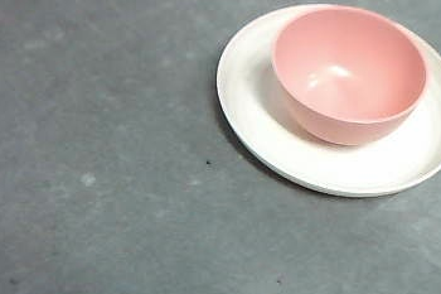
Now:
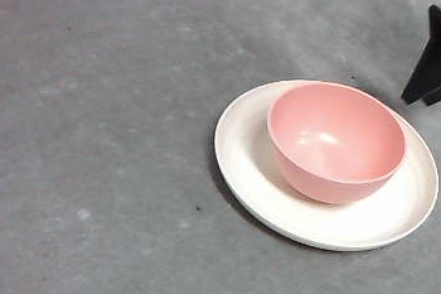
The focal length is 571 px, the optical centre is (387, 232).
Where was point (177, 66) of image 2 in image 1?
[168, 1]
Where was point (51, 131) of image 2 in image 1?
[42, 90]
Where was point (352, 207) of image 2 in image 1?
[372, 146]
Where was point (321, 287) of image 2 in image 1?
[347, 237]
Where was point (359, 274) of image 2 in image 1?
[386, 219]
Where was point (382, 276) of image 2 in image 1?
[410, 220]
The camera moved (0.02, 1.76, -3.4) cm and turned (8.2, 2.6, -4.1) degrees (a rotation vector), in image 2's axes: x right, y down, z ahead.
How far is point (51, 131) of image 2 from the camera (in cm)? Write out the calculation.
Match in image 1: (42, 90)
Lens distortion: small
With the camera's turn undone = (42, 90) rotated by (-8.2, -2.6, 4.1) degrees = (24, 147)
Disparity in x = 24 - 51 = -27 px
Pixels from centre = 24 - 387 = -363 px
Depth = (focal length * move right - pixels from centre * move ahead) / disparity = (571 * 0.02 - (-363) * (-3.4)) / (-27) = (11.42 - 1234.2) / (-27) = -1222.78 / (-27) = 45.3 cm
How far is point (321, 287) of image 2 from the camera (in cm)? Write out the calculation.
Match in image 1: (347, 237)
Lens distortion: small
With the camera's turn undone = (347, 237) rotated by (-8.2, -2.6, 4.1) degrees = (317, 316)
Disparity in y = 316 - 287 = 29 px
Pixels from centre = 316 - 232 = 84 px
Depth = (focal length * move down - pixels from centre * move ahead) / disparity = (571 * 1.76 - 84 * (-3.4)) / 29 = (1004.96 - (-285.6)) / 29 = 1290.56 / 29 = 44.5 cm
